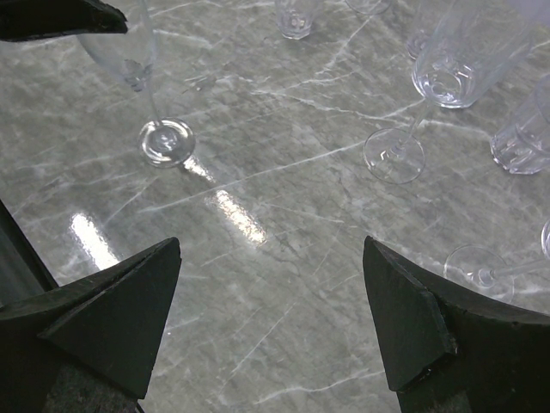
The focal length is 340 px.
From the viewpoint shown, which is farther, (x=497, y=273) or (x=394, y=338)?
(x=497, y=273)

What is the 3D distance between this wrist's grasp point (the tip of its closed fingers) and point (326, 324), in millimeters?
216

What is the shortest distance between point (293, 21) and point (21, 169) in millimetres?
392

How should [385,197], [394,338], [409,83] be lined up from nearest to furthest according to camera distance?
[394,338], [385,197], [409,83]

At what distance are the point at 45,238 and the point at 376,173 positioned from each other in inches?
14.61

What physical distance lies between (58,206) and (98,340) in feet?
1.14

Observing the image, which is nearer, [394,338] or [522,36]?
[394,338]

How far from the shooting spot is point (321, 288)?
13.62 inches

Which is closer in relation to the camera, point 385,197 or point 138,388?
point 138,388

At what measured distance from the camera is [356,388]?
0.32 m

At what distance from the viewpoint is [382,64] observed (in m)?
0.45

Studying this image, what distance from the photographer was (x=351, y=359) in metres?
0.32

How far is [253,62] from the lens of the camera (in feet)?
1.46

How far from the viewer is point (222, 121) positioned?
0.41 m

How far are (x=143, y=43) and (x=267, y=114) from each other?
7.73 inches

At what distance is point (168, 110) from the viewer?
416 mm

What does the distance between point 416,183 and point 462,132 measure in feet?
0.33

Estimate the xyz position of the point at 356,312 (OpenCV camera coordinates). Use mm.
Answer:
(75, 108, 339)

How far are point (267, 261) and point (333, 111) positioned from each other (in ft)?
0.67

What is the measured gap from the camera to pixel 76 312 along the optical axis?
2.98 inches

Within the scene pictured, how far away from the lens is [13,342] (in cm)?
5.8

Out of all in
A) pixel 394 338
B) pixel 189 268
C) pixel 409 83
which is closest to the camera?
pixel 394 338

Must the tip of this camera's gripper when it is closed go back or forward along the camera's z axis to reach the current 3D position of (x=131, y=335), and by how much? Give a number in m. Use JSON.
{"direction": "back", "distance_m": 0.047}

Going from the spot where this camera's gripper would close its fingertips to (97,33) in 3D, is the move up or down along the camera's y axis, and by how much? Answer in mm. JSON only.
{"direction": "up", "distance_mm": 129}

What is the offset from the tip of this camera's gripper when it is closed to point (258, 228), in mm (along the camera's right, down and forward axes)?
(-20, 7, 217)

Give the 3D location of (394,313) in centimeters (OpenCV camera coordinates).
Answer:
(3.6, 3.4, 10.6)

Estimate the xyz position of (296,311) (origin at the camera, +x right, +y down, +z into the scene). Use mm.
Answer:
(15, 107, 337)
